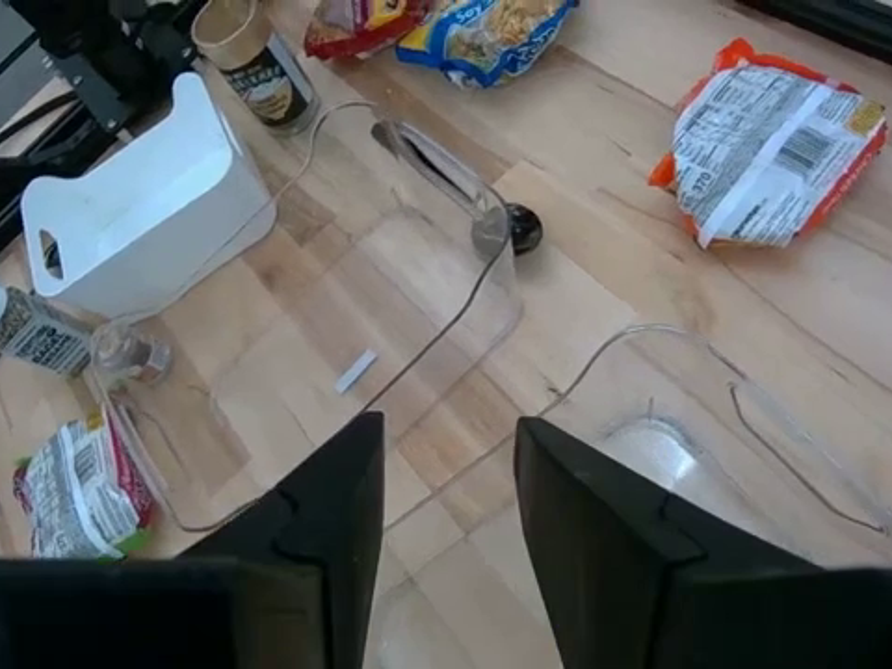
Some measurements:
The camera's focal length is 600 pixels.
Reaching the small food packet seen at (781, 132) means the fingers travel 9 in right, 2 in up and 11 in forward.
